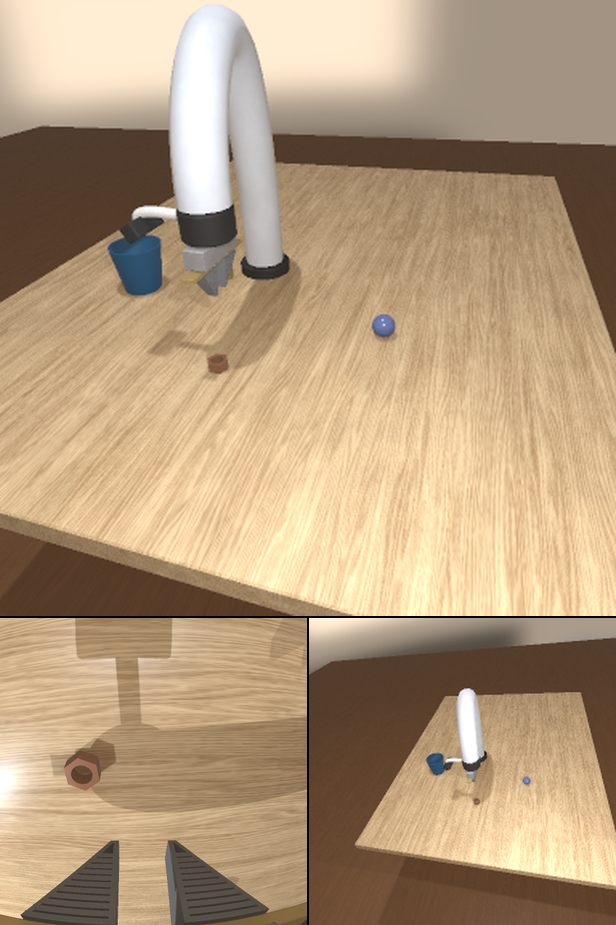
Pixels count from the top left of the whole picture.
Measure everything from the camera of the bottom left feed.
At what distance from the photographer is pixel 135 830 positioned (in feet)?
0.76

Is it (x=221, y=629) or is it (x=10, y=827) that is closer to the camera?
(x=221, y=629)

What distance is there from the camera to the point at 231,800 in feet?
0.74

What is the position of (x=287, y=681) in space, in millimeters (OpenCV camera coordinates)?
(112, -72, 169)

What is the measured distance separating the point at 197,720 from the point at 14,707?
0.14 meters

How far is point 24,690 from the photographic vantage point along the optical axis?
5.95 inches

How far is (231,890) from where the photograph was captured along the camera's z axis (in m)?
0.08

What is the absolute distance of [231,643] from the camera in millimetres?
151

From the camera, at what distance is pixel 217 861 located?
275mm

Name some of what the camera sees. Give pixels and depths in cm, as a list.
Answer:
- nut (82, 778): 18.9 cm

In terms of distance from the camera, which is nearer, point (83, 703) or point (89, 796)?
point (83, 703)

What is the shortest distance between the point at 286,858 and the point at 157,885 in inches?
7.44

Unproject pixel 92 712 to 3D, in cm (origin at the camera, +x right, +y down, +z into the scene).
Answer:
(-4.3, -4.3, 16.8)

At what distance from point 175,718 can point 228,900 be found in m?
0.13

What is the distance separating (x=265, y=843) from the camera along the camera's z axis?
0.27 m

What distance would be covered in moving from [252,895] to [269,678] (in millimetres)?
334

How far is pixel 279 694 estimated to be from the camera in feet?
0.57

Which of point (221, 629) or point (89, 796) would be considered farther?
point (89, 796)
